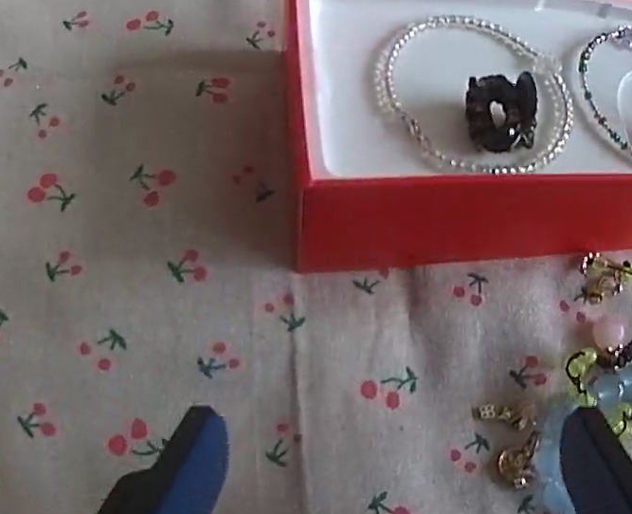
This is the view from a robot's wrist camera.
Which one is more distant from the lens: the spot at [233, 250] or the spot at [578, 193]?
the spot at [233, 250]
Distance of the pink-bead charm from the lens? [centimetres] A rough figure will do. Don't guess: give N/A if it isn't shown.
18 cm
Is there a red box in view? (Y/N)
Y
